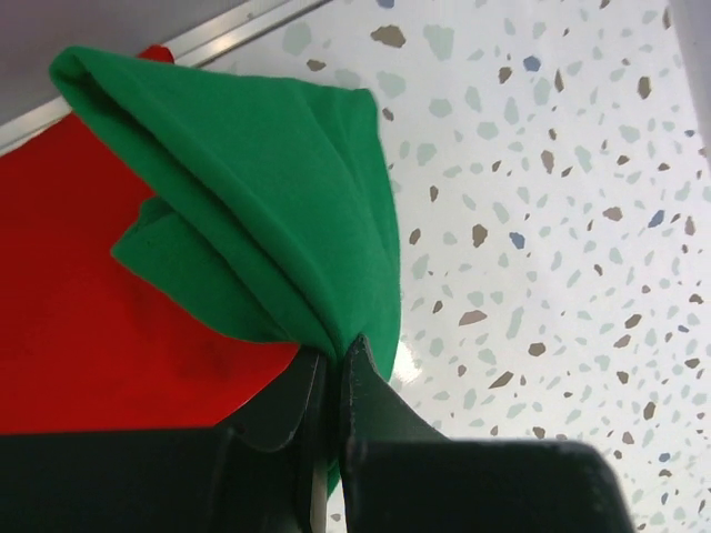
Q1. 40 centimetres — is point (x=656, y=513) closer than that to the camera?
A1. no

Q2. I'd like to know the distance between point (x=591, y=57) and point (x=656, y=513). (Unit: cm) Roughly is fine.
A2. 51 centimetres

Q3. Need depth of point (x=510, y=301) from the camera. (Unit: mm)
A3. 393 millimetres

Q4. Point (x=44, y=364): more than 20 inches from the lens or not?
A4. no

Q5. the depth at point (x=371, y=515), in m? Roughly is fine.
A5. 0.03 metres

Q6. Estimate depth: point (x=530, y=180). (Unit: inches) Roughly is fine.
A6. 15 inches

